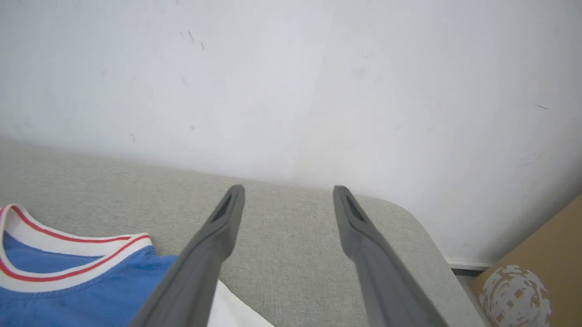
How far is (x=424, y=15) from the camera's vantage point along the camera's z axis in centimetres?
33.4

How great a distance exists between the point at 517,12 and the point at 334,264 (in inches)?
18.90

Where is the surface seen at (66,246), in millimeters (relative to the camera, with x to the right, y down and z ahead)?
(-240, 91, 233)

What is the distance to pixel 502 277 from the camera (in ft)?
2.005

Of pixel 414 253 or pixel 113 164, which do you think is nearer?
pixel 414 253

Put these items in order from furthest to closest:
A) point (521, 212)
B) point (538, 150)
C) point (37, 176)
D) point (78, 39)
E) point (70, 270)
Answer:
point (521, 212)
point (538, 150)
point (78, 39)
point (37, 176)
point (70, 270)

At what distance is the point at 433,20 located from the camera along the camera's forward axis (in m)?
0.338

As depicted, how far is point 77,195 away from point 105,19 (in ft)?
0.903

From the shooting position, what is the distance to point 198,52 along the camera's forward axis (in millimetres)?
369

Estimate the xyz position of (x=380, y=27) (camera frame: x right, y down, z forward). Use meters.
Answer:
(0.144, -0.214, 0.345)

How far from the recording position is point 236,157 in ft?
1.628

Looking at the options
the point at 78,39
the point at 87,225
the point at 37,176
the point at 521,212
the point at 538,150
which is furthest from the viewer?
the point at 521,212

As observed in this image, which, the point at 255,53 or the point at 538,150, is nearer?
the point at 255,53

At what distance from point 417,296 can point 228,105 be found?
1.384 ft

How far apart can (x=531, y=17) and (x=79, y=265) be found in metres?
0.700

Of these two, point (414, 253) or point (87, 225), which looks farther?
point (414, 253)

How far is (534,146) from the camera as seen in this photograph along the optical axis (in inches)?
18.48

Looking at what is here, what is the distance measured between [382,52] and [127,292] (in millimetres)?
464

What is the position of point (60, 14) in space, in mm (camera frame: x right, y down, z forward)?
(-365, -239, 335)

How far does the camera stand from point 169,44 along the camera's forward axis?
36.2cm

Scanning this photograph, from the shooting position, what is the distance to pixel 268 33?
35.3cm

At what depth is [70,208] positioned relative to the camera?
28.1 cm

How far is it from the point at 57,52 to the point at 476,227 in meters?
1.047
